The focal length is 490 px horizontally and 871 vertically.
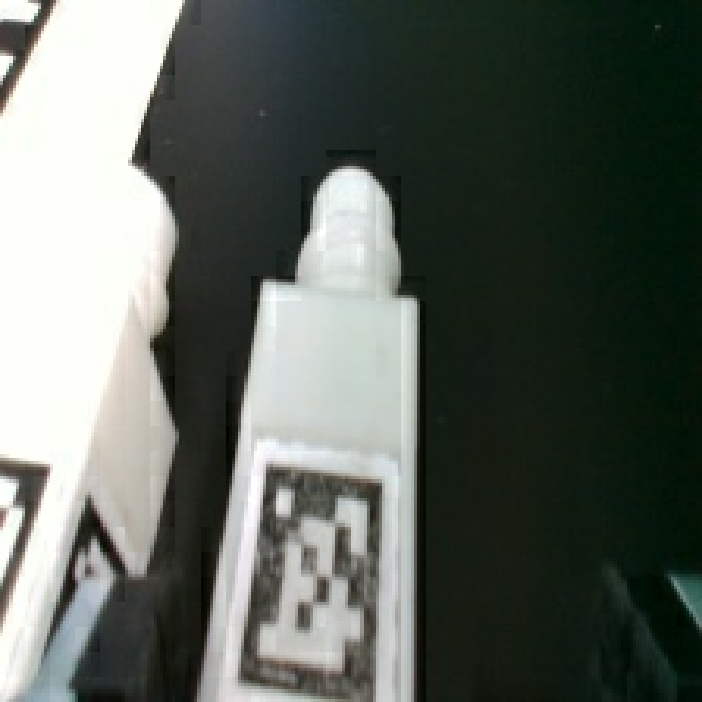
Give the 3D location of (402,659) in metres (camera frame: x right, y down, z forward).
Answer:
(0.007, 0.026, 0.072)

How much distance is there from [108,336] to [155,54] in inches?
3.75

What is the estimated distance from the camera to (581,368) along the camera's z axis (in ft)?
0.41

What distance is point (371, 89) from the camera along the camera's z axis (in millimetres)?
162

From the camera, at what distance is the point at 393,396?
8.8 centimetres

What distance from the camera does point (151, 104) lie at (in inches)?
6.29

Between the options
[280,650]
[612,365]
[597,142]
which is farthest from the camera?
[597,142]

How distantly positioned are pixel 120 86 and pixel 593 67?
0.15m

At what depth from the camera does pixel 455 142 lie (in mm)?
153

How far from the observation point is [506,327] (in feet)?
0.42

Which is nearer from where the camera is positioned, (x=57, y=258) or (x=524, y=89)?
(x=57, y=258)

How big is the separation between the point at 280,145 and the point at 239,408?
54 millimetres

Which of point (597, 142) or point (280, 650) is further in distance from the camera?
point (597, 142)

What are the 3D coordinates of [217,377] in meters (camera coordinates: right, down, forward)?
(-0.035, 0.005, 0.124)

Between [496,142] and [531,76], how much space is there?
0.077 feet

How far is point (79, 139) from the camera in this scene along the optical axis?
6.01 inches

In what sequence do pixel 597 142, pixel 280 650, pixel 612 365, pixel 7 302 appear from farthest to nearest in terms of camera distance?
pixel 597 142
pixel 612 365
pixel 7 302
pixel 280 650

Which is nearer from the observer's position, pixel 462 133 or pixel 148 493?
pixel 148 493

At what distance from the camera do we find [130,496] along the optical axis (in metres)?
0.10

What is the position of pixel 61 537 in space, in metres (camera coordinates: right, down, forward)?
(-0.047, 0.017, 0.080)

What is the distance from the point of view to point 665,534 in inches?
4.26

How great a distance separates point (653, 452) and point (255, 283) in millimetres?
101

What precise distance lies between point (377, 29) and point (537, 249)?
7.3cm
